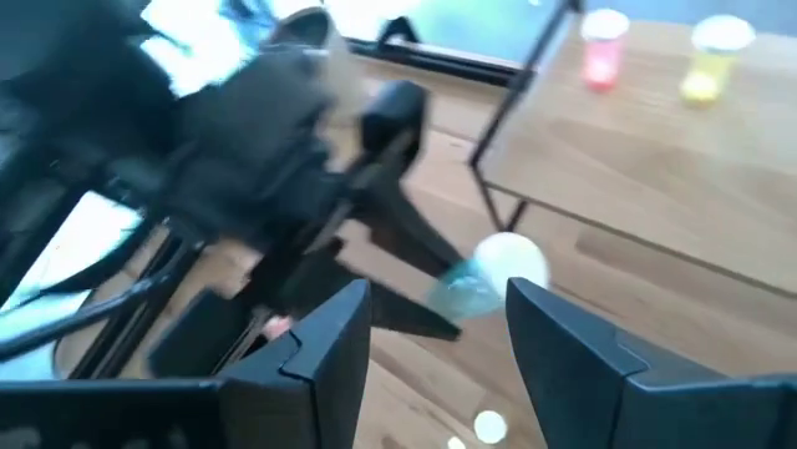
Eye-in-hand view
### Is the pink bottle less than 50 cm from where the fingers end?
Yes

